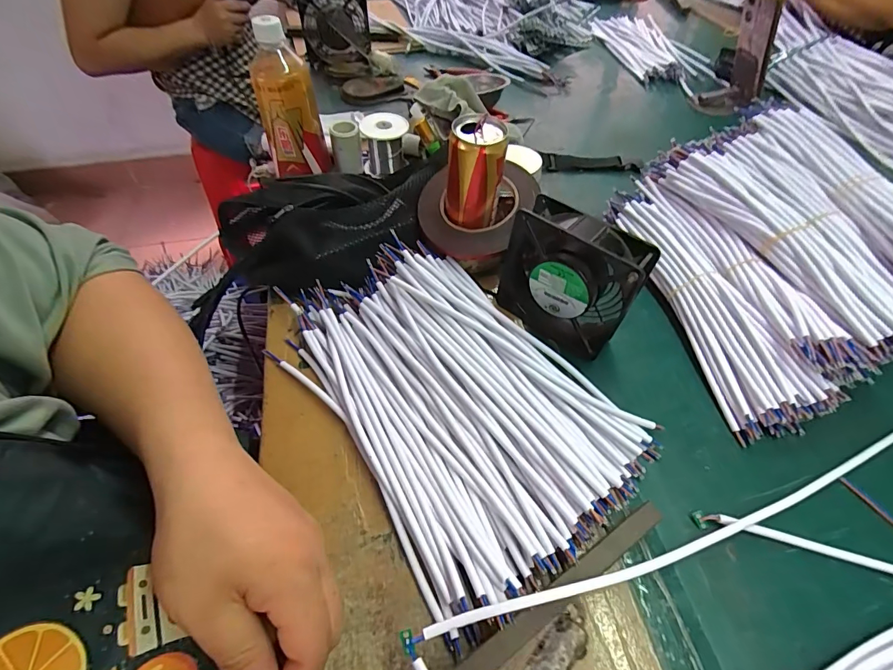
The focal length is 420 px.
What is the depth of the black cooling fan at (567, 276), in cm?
40.0
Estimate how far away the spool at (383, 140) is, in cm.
58.5
